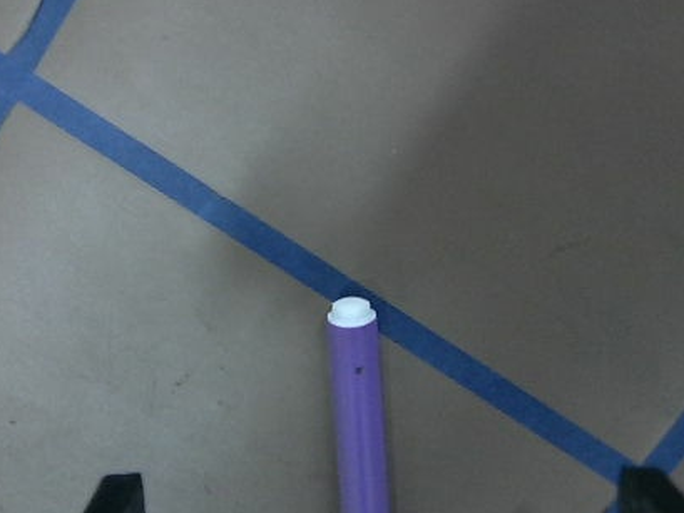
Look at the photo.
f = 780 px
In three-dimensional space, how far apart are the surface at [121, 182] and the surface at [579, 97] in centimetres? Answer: The straight-line distance between the surface at [121, 182] and the surface at [579, 97] is 14.2 cm.
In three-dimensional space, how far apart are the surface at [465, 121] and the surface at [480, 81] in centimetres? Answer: The straight-line distance between the surface at [465, 121] and the surface at [480, 81] is 1.3 cm.
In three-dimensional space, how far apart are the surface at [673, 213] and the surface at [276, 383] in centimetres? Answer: The straight-line distance between the surface at [673, 213] and the surface at [276, 383] is 13.6 cm.
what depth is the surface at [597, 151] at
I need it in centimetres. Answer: The range from the camera to the surface at [597, 151] is 23.7 cm.
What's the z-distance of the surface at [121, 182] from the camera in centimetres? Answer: The surface at [121, 182] has a depth from the camera of 23.8 cm.
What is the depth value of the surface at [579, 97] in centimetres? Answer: From the lens, the surface at [579, 97] is about 23.3 cm away.
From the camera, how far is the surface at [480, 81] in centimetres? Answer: The estimated depth of the surface at [480, 81] from the camera is 23.2 cm.
